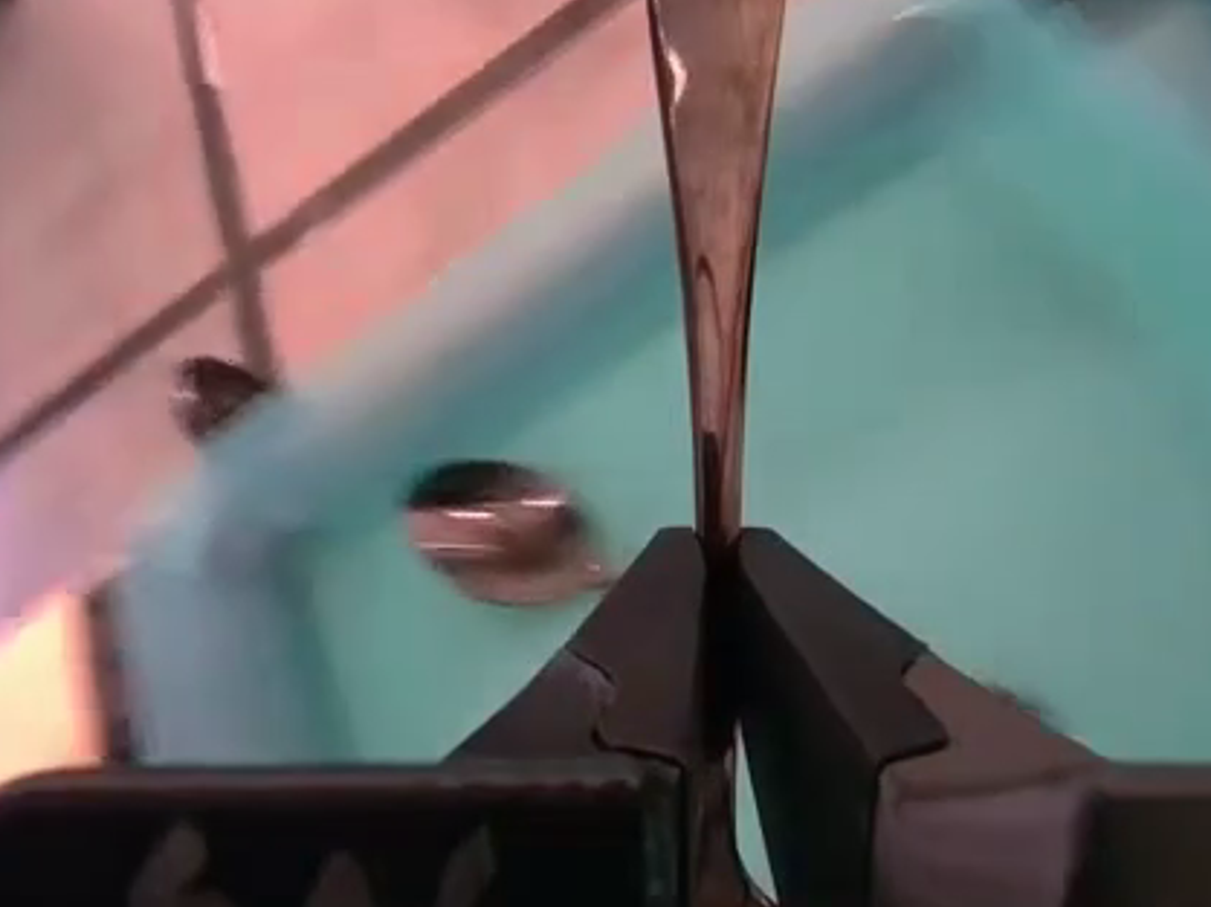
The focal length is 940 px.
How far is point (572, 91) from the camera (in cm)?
151.9
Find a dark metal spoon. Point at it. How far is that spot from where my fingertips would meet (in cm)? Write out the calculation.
Where the fingertips would meet: pixel (718, 569), depth: about 11.0 cm
Dark metal spoon: pixel (496, 523), depth: about 26.5 cm
Forward = object depth - fingertip depth = 26.5 - 11.0 = 15.5 cm
Right of the fingertips: about -4.8 cm
Down from the fingertips: about 1.4 cm
Straight-line distance = sqrt(forward^2 + right^2 + down^2) = sqrt(15.5^2 + (-4.8)^2 + 1.4^2) = 16.3 cm
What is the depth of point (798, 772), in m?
0.08
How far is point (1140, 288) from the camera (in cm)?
22.6
